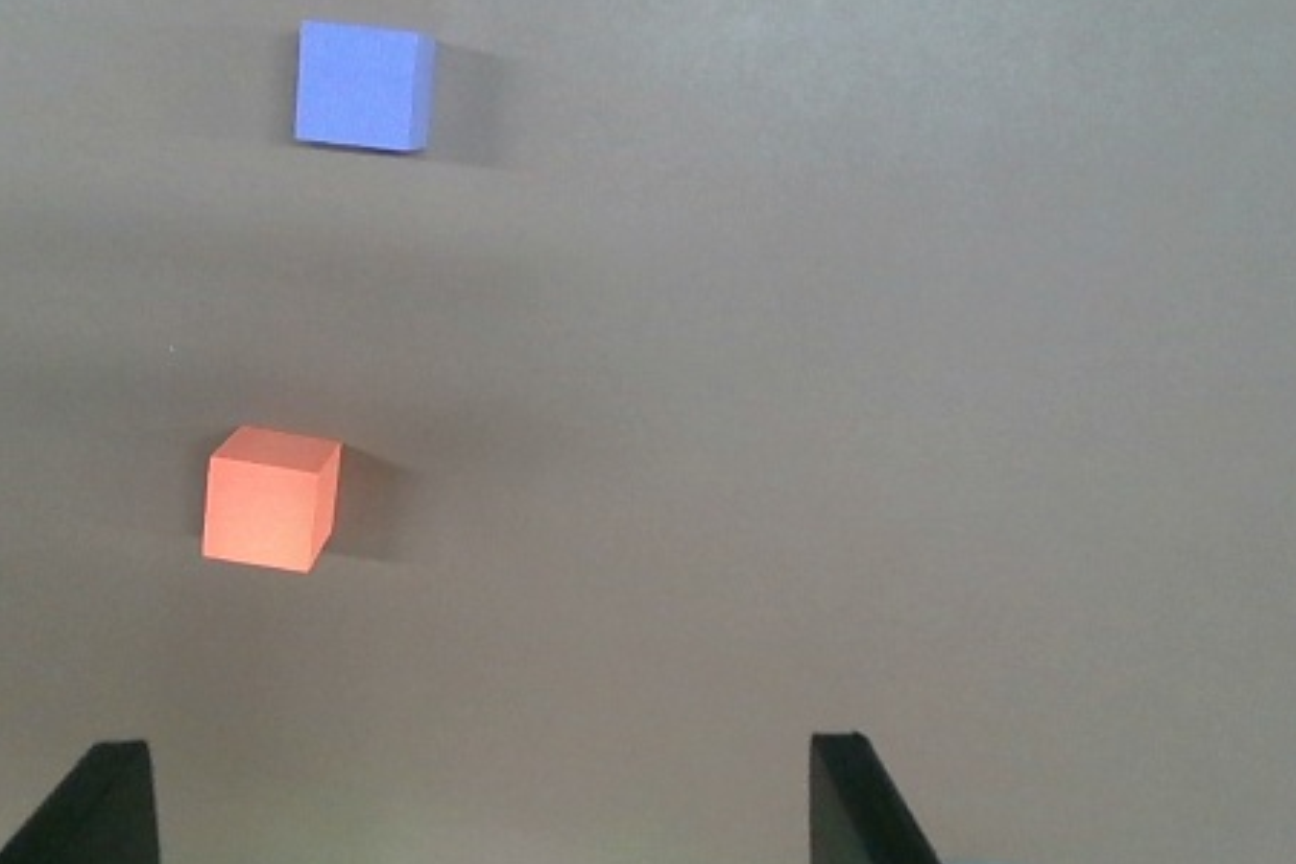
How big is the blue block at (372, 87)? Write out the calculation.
Actual size ~ 6.7 cm
Edges: (298, 80), (429, 94)
Apparent size = sqrt((429 - 298)**2 + (94 - 80)**2) = 132 px
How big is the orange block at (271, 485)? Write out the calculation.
Actual size ~ 7.8 cm
Edges: (260, 566), (280, 432)
Apparent size = sqrt((280 - 260)**2 + (566 - 432)**2) = 135 px
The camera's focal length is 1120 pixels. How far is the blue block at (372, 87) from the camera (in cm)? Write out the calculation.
Depth = focal length * actual size / apparent size = 1120 * 6.7 / 132 = 56.8 cm
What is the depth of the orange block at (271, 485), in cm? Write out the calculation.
Depth = focal length * actual size / apparent size = 1120 * 7.8 / 135 = 64.7 cm
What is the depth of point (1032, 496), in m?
0.658
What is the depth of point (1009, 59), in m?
0.600
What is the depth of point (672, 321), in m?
0.645
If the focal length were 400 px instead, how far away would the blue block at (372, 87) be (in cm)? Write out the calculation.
Depth = focal length * actual size / apparent size = 400 * 6.7 / 132 = 20.3 cm
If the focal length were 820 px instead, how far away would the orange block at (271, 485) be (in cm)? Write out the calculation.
Depth = focal length * actual size / apparent size = 820 * 7.8 / 135 = 47.4 cm
